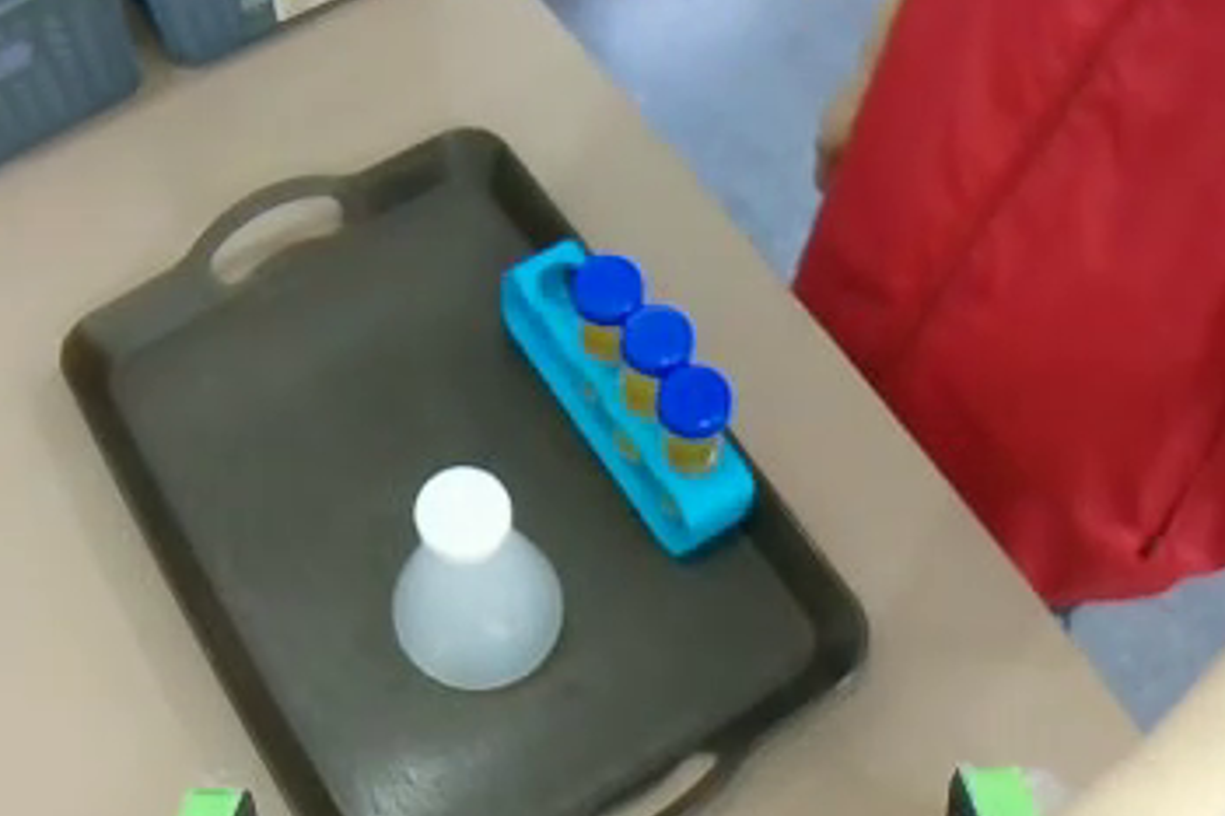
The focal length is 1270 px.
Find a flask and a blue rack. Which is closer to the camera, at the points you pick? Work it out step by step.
Flask: pixel (474, 600), depth ≈ 54.9 cm
Blue rack: pixel (638, 429), depth ≈ 61.7 cm
Depths: 54.9 < 61.7
Closer to the camera: flask
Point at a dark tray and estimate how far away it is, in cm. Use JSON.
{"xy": [274, 464], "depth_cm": 66.6}
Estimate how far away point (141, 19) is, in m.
0.81
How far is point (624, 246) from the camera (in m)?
0.73
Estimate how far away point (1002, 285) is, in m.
0.61
